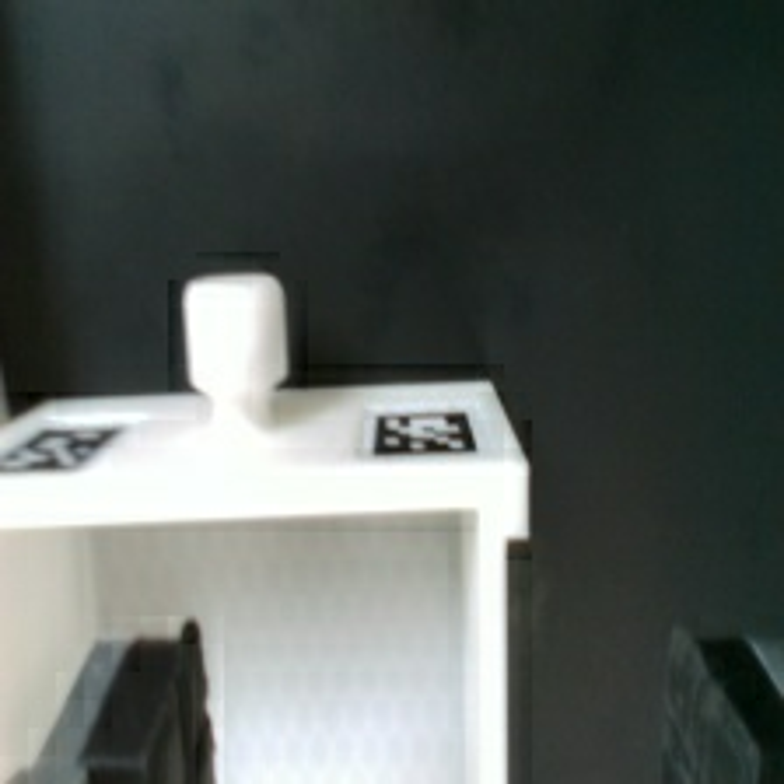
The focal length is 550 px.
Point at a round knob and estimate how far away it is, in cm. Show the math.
Pixel: (236, 323)
Endpoints: (187, 353), (284, 347)
Span in the image = √((284 - 187)² + (353 - 347)²) = 97 px
True span ≈ 1.9 cm
Distance = focal length × true span / span in the image = 550 × 1.9 / 97 = 10.8 cm
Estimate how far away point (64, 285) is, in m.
0.14
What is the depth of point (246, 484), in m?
0.10
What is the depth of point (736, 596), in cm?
15.0
